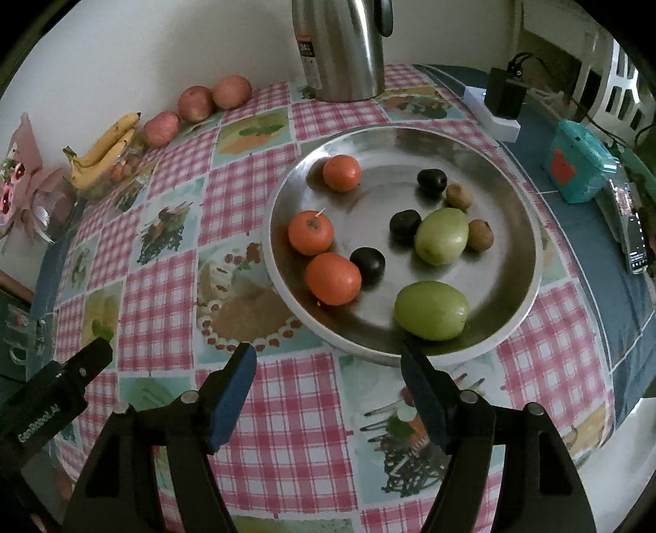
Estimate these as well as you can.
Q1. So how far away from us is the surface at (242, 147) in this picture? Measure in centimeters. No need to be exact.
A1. 29 cm

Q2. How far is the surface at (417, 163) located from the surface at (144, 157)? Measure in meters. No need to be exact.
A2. 0.51 m

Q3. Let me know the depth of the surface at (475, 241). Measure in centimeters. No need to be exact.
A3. 17 cm

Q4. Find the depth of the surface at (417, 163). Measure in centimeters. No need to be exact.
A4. 23 cm

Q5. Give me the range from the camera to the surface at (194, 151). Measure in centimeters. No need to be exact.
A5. 31 cm

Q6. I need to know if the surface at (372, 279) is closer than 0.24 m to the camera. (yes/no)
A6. yes

